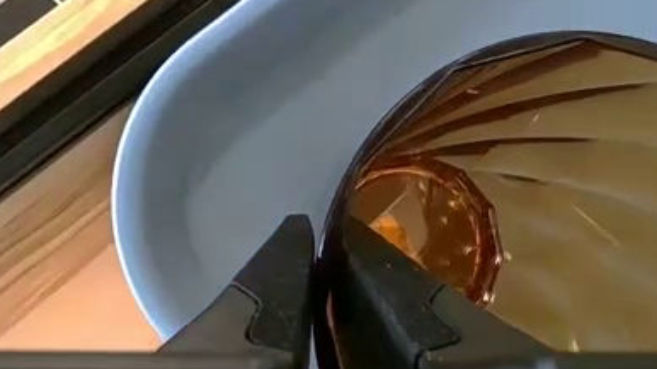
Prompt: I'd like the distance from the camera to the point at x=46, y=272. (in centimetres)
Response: 18.3 centimetres

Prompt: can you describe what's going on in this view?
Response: a black gripper has its two fingers closed around the rim of a see-through amber cup with a faceted pattern. the cup is over a light blue-grey tray or basin with rounded corners. a wood-grain surface and a dark strip show on the left.

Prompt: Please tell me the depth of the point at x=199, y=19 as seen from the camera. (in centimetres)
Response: 18.2 centimetres

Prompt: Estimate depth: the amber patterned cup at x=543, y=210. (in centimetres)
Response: 12.6 centimetres

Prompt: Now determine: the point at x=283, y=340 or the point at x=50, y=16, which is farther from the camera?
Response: The point at x=50, y=16

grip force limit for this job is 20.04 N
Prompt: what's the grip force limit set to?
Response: the grip force limit is 20.04 N.

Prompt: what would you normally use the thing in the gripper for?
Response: drinking from

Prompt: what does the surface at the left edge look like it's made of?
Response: it looks like wood, or something with a wood-grain finish.

